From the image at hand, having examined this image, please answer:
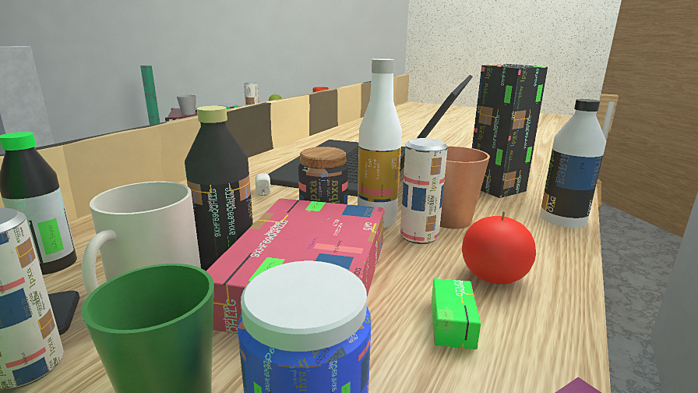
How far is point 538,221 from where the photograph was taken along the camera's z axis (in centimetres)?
64.3

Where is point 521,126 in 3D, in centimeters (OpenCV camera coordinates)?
(28.6, -11.6, 70.1)

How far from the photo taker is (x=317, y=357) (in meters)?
0.224

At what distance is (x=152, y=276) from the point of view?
1.012 ft

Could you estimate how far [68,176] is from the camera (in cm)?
60.8

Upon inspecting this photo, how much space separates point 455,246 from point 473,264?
0.326ft

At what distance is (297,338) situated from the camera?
0.219 m

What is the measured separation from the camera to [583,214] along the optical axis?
61.7cm

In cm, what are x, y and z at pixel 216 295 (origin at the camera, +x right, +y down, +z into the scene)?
(-12.0, 9.0, 38.1)

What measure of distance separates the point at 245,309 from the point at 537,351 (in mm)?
276

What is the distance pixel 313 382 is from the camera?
22.7cm

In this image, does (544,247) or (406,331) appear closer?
(406,331)

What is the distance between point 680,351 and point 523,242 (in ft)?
4.175

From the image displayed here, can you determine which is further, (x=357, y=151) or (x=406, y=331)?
(x=357, y=151)

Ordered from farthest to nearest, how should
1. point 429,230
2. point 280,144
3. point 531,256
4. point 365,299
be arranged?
point 280,144 → point 429,230 → point 531,256 → point 365,299

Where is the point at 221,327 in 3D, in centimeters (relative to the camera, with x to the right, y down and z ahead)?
(-11.8, 12.1, 39.3)

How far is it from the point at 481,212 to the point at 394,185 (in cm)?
16.9

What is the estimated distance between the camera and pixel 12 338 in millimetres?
313

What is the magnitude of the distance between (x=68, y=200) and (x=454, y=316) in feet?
1.854

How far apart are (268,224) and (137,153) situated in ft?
1.131

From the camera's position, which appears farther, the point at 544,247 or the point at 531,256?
the point at 544,247

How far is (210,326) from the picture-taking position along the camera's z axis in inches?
11.20

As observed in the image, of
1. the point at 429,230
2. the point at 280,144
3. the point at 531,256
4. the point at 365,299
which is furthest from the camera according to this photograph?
the point at 280,144
